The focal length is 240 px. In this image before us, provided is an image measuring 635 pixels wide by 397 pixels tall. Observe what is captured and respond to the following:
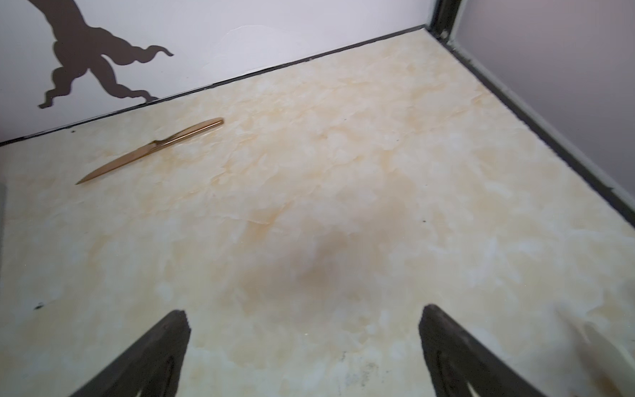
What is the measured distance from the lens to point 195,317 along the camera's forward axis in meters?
0.223

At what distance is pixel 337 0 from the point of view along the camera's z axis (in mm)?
392

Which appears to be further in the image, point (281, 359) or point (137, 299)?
point (137, 299)

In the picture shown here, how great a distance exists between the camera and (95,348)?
217 millimetres

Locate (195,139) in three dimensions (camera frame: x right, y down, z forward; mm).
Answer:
(-181, -82, 340)

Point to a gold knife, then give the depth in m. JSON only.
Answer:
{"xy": [148, 151], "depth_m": 0.333}

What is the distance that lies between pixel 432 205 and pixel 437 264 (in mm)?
57

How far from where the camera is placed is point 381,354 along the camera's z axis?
0.199 meters

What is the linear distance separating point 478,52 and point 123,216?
586 millimetres

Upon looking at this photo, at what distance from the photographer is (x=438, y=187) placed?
10.35 inches

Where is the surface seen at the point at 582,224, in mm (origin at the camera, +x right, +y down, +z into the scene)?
(236, 20, 232)

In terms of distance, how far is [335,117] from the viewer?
33.1cm

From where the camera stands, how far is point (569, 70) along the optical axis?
0.299m

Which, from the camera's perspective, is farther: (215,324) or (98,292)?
(98,292)

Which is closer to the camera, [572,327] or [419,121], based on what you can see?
[572,327]

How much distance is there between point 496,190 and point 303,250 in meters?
0.205

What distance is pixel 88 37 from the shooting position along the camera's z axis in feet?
1.112

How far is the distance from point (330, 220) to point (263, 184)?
0.093 meters
